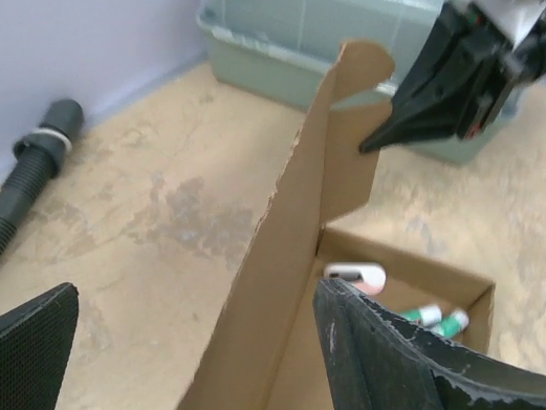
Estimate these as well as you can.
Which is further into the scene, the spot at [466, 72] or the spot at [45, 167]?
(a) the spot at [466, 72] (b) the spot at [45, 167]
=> b
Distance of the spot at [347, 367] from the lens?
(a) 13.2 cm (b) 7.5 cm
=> a
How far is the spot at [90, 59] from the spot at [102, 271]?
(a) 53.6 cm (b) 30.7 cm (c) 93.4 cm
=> b
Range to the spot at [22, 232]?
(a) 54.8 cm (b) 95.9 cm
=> a
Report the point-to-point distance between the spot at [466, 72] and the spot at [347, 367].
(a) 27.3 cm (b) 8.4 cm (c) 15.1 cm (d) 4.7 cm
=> a
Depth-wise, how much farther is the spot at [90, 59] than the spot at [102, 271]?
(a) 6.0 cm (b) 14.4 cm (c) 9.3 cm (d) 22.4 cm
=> c
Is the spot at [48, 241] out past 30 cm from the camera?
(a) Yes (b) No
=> a
